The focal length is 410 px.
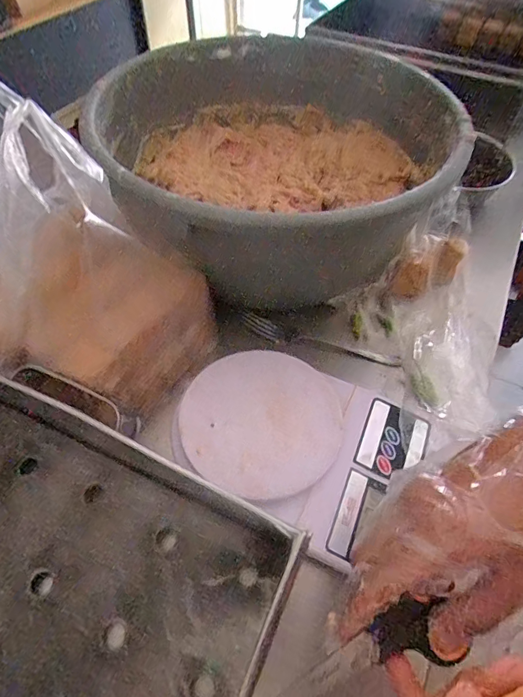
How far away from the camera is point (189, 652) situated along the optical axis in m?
0.270

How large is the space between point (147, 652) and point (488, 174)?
0.724 m

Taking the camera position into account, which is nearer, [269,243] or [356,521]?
[356,521]

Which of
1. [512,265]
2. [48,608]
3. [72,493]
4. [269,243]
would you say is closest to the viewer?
[48,608]

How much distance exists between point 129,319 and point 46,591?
0.210 m

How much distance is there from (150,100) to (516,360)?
4.814ft

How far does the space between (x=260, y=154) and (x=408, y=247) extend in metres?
0.235

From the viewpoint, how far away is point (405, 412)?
0.376 metres

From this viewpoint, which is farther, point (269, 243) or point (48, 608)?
point (269, 243)

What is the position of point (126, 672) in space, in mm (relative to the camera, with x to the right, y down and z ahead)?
(-88, 210, 265)

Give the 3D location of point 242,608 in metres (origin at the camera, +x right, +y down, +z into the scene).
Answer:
(-0.013, 0.180, 0.284)

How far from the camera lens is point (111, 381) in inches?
12.98

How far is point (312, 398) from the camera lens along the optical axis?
363mm

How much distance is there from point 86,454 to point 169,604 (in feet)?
0.434

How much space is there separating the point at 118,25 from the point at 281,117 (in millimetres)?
1324

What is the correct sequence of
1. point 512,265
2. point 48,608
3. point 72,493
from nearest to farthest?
1. point 48,608
2. point 72,493
3. point 512,265

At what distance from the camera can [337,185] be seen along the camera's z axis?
0.496 meters

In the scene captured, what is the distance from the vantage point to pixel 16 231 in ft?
0.742

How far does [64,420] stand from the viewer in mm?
342

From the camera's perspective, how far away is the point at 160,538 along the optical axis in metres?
0.310

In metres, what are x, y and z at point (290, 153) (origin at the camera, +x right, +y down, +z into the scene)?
(0.038, -0.257, 0.541)

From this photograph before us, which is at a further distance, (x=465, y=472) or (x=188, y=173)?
(x=188, y=173)

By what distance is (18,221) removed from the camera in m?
0.225
